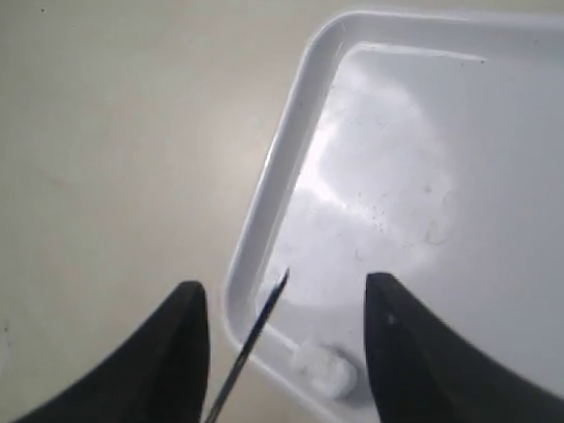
Q1. Okay, pixel (176, 149) versus pixel (48, 367): which one's closer to the camera?
A1. pixel (176, 149)

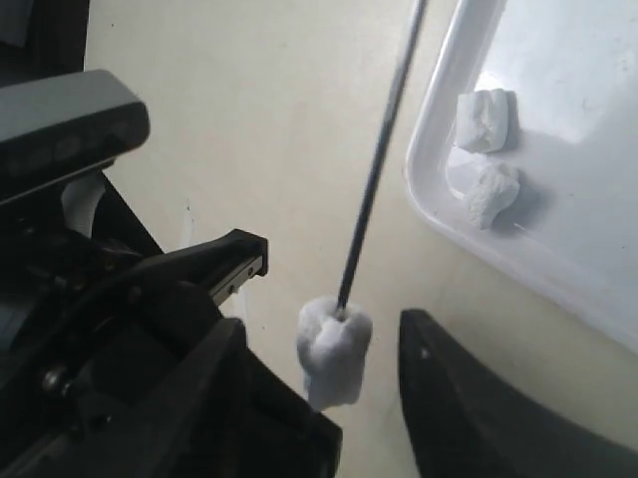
Q2. Okay, pixel (424, 338) versus pixel (176, 36): which one's closer to the camera?
A2. pixel (424, 338)

